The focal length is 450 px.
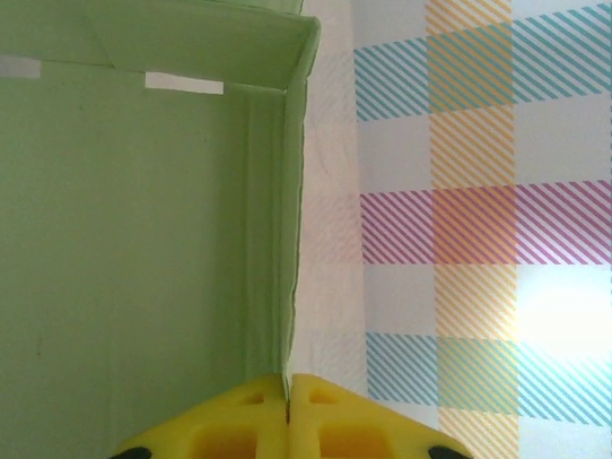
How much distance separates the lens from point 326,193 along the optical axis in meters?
0.412

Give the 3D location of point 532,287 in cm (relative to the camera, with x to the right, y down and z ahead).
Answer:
(25.0, 6.4, 50.3)

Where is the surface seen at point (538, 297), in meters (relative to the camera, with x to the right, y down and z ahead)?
(0.256, 0.076, 0.502)

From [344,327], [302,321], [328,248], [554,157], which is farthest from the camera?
[554,157]

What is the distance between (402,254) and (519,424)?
0.234 meters

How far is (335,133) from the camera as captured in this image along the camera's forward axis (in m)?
0.444

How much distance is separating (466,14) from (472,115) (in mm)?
112

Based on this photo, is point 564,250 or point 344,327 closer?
point 344,327

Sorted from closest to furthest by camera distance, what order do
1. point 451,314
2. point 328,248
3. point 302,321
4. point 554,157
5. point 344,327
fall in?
point 302,321
point 328,248
point 344,327
point 554,157
point 451,314

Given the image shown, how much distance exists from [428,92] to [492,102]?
70 mm

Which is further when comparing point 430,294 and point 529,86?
point 430,294

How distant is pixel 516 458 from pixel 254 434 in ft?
1.867

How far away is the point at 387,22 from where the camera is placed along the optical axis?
529mm

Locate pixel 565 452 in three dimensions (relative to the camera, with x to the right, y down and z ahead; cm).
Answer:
(28.9, 24.9, 50.6)

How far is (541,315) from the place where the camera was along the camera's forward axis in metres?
0.502

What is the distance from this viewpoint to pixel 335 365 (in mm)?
427

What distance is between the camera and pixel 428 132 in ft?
1.722

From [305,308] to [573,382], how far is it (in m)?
0.343

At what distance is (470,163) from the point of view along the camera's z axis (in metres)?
0.513

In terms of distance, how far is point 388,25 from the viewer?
52.8cm

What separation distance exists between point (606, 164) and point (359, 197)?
0.253 m

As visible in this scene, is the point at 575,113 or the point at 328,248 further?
the point at 575,113

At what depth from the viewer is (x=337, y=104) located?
446 millimetres
